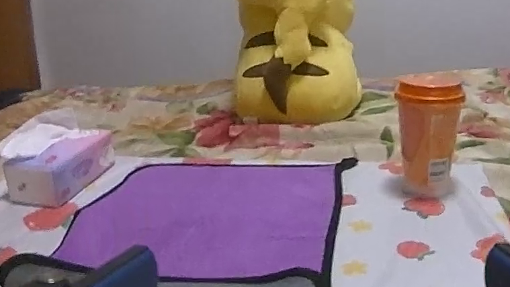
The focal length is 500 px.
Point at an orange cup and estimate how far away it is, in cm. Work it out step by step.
Location: (431, 99)
Edges: (400, 138), (456, 133)
Size in pixels = sqrt((456 - 400)**2 + (138 - 133)**2) = 56 px
Actual size ~ 6.4 cm
Distance = focal length * actual size / size in pixels = 500 * 6.4 / 56 = 57.1 cm
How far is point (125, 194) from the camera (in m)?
0.580
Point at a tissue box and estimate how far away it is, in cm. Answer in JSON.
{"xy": [50, 178], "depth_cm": 54.1}
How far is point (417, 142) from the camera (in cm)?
55.4
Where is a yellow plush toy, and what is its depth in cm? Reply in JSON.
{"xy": [296, 72], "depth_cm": 87.0}
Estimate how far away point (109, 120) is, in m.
0.991
